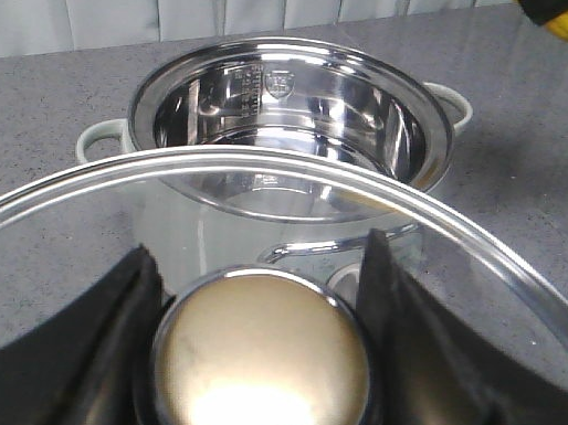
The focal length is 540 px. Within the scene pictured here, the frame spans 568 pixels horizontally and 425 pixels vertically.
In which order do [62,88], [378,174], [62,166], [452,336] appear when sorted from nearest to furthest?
[452,336]
[378,174]
[62,166]
[62,88]

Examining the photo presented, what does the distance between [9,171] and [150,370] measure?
1.636 feet

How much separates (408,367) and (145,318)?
0.05 metres

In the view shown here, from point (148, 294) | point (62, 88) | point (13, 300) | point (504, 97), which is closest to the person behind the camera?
point (148, 294)

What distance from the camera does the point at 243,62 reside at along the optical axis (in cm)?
47.0

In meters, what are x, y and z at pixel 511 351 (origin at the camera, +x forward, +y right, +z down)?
(0.413, 0.166, 0.101)

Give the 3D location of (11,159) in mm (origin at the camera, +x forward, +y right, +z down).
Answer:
(538, -273, -53)

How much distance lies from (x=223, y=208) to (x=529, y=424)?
25.7 cm

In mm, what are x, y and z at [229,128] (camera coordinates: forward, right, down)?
(495, -51, -78)

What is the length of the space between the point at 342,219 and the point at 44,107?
0.44 m

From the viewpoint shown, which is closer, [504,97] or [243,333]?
[243,333]

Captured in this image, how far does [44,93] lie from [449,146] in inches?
18.94

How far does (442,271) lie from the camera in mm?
434

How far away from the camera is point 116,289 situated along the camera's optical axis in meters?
0.10

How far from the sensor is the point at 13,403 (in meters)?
0.07

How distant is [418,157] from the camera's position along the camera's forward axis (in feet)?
1.27

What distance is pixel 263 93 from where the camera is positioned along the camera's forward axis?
1.613ft

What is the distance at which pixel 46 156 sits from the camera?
545mm

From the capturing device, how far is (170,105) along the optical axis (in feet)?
1.38

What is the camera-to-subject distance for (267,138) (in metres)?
0.51

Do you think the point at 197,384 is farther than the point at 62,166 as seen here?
No

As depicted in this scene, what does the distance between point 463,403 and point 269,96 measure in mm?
441

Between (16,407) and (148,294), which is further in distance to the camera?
(148,294)
